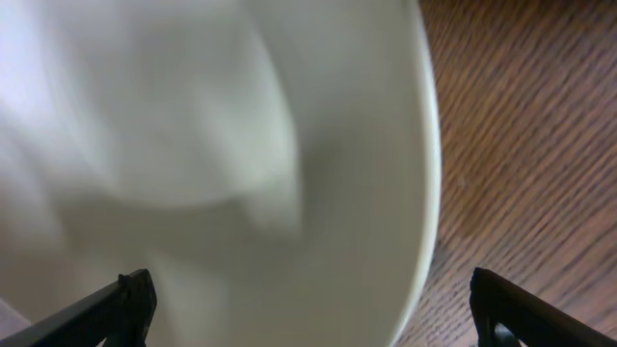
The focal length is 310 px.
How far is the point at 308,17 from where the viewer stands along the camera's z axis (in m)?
0.086

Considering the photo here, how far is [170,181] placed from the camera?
13.5 centimetres

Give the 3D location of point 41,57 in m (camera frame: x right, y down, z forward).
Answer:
(-0.105, -0.046, 0.123)

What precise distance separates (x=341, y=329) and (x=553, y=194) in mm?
80

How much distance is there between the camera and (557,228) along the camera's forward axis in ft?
0.303

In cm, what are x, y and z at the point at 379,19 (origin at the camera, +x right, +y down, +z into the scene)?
(1.9, -3.9, 7.9)

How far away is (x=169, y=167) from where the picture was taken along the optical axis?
5.21 inches

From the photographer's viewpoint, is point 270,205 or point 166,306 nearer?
point 270,205

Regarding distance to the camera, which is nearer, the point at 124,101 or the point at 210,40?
the point at 210,40

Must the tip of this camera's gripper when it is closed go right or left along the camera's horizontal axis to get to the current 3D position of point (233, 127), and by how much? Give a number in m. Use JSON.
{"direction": "left", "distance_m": 0.026}

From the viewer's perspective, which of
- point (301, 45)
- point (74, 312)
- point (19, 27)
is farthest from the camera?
point (19, 27)

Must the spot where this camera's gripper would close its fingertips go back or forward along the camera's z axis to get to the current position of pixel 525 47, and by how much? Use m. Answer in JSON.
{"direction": "back", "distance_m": 0.019}

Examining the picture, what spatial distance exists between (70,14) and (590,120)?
0.551 feet

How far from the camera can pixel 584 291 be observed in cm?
9.8

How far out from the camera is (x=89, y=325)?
0.071m

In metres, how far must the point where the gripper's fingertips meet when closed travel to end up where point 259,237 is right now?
0.041

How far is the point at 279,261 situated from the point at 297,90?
73mm

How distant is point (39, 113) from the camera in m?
0.133

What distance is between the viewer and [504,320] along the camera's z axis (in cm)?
7.6

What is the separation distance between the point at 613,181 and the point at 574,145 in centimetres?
1.5

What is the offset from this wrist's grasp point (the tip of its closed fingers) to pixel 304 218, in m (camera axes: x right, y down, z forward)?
(0.000, -0.017, 0.024)

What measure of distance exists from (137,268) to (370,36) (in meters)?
0.145

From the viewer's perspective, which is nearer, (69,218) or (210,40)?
(210,40)

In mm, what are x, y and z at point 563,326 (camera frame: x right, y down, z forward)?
(50, 30, 60)

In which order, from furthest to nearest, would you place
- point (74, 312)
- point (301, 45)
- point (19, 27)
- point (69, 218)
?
point (69, 218) → point (19, 27) → point (301, 45) → point (74, 312)

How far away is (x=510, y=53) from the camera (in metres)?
0.077

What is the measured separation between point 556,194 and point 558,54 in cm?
3.9
